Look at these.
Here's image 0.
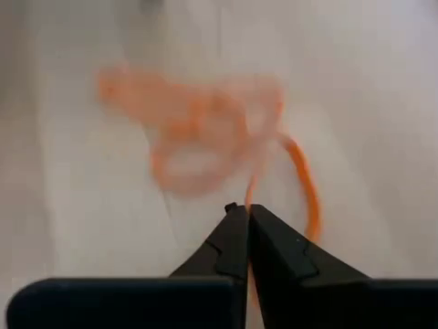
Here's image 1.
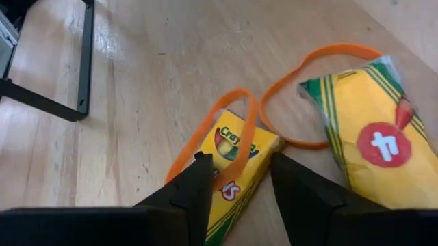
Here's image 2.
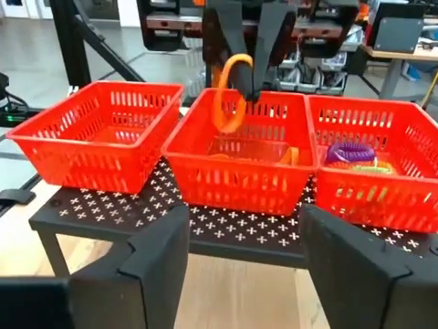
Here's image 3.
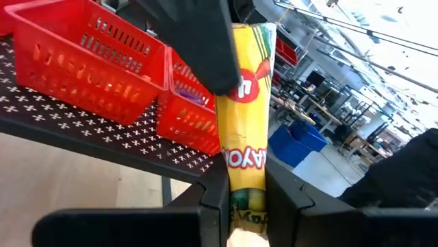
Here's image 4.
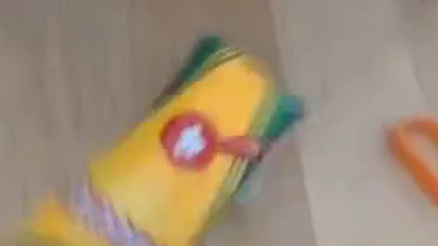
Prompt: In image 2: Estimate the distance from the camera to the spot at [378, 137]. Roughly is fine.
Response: Around 32 cm

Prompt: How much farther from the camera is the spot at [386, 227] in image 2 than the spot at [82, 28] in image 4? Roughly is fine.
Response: 6 cm

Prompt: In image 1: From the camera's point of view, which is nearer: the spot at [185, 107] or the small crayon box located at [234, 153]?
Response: The small crayon box located at [234, 153]

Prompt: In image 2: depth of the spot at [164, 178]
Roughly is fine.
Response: Around 28 cm

